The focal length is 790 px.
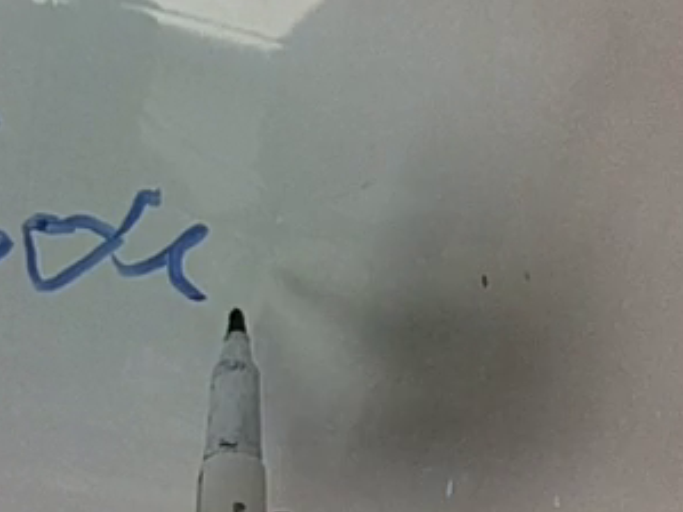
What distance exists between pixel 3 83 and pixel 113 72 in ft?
0.08

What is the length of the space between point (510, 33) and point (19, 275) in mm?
115

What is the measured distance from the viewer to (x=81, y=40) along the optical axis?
0.466ft

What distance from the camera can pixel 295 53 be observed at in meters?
0.14

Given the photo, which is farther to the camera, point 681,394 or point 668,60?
point 681,394

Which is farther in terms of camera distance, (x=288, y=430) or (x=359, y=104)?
(x=288, y=430)

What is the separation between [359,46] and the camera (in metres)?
0.14

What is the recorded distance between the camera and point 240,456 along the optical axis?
0.11 meters

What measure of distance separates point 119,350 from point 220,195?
0.04 metres

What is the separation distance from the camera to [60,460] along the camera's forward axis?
0.603 ft

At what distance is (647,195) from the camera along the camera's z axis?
147 mm

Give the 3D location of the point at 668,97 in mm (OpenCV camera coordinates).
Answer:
(62, -28, 139)

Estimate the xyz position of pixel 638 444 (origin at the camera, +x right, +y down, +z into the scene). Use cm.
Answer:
(6.8, 4.4, 17.0)

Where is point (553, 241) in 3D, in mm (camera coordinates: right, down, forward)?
(42, -2, 152)

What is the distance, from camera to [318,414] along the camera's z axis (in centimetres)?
17.1

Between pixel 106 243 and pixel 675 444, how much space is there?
0.14m

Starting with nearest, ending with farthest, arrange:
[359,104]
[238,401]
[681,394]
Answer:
[238,401]
[359,104]
[681,394]

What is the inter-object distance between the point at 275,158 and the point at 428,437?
0.232ft

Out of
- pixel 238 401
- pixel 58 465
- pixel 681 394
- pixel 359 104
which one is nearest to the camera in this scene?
pixel 238 401

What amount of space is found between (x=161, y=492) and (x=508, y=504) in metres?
0.08

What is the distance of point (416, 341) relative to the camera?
0.16 metres

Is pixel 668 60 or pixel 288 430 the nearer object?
pixel 668 60

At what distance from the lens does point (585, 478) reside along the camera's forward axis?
6.84 inches
